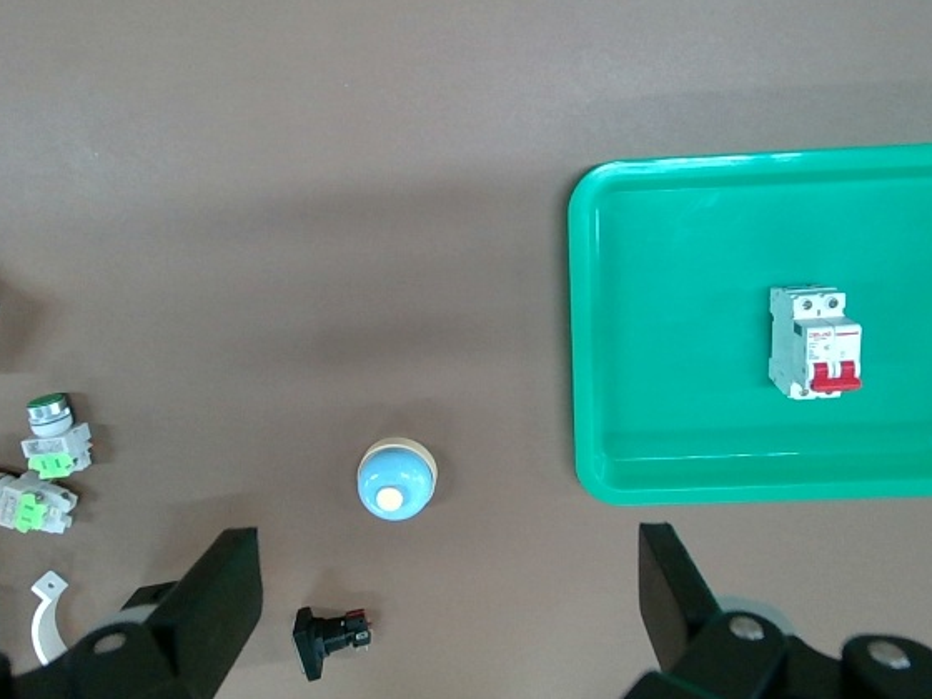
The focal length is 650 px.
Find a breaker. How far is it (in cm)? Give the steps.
Pixel: (814, 365)
Endpoints: (815, 287), (815, 398)
Size in pixels = 398 - 287 = 111 px
Real size ≈ 7.7 cm
Depth = focal length · real size / size in pixels = 650 · 7.7 / 111 = 45.1 cm
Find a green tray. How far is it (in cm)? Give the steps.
Pixel: (681, 242)
Endpoints: (792, 154), (803, 498)
Size in pixels = √((803 - 792)² + (498 - 154)²) = 344 px
Real size ≈ 26.1 cm
Depth = focal length · real size / size in pixels = 650 · 26.1 / 344 = 49.3 cm
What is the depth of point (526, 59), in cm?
45.2
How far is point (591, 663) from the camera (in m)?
0.574
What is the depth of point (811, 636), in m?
0.558
